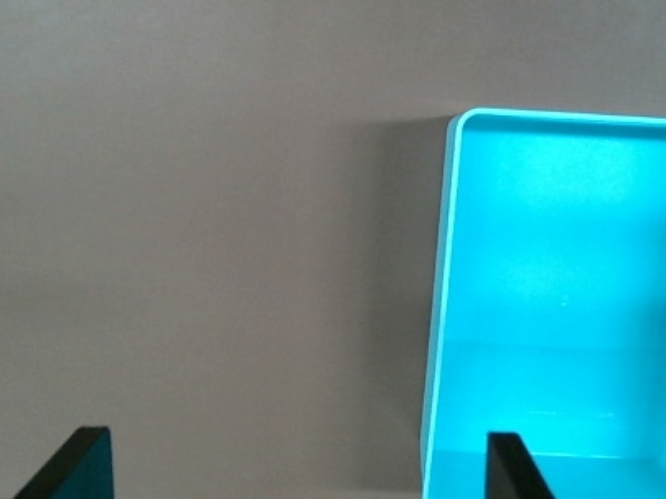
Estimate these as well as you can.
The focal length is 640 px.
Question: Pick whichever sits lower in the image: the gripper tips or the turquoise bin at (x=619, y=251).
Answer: The gripper tips

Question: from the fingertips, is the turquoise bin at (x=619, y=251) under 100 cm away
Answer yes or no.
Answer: Yes

